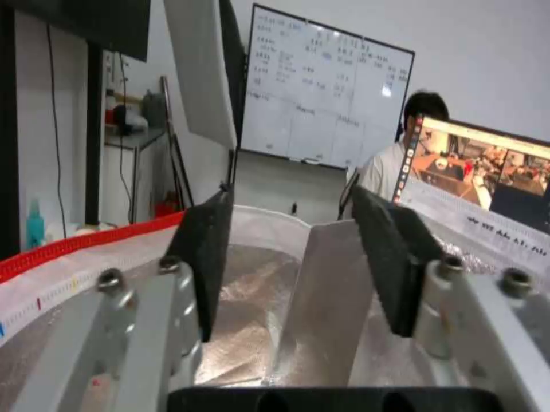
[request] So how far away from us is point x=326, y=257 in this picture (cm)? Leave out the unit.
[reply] 28.8
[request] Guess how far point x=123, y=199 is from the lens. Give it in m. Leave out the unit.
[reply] 1.645
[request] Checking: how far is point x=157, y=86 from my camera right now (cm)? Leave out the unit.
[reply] 253.3
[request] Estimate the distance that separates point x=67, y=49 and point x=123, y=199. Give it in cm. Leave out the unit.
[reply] 80.7
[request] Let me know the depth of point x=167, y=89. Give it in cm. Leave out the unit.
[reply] 246.7
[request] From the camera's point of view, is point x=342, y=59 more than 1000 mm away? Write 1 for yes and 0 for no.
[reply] 1
